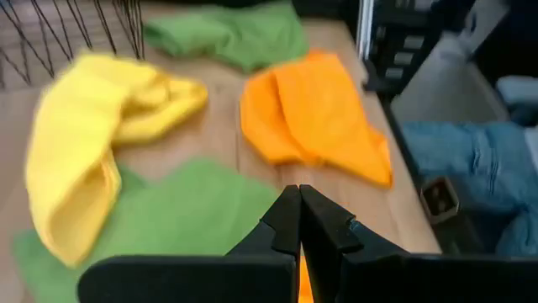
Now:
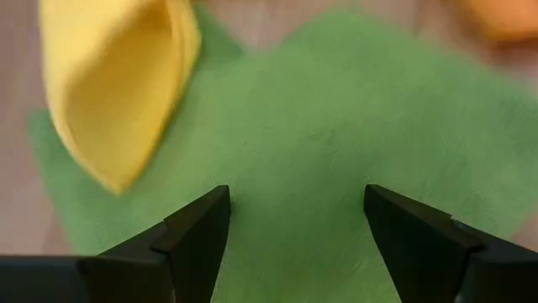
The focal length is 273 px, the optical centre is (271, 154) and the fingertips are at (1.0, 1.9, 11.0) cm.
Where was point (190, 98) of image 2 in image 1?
[115, 213]
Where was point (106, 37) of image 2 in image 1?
[70, 187]
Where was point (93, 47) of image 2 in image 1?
[63, 194]
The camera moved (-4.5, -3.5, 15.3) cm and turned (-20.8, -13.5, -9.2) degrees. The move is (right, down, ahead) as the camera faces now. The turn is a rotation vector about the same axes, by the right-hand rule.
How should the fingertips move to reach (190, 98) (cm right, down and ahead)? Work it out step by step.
In image 1: (115, 213)
Lens distortion: small
Corrected for the turn = (115, 213) rotated by (20.8, 13.5, 9.2) degrees = (192, 93)
Disparity in y = 93 - 98 = -5 px, too small to triangulate
Depth ≈ 14.2 cm
Right of the camera = (x - centre x) × depth / focal length = (190 - 271) × 14.2 / 273 = -4.2 cm
Down from the camera = (y - centre y) × depth / focal length = (98 - 154) × 14.2 / 273 = -2.9 cm
From the fingertips = (right, down, depth) - fingertips = (-4.2, -2.9, 14.2) - (1.0, 1.9, 11.0) = (-5.2, -4.8, 3.2) cm
Would the fingertips close on that exact spot? no
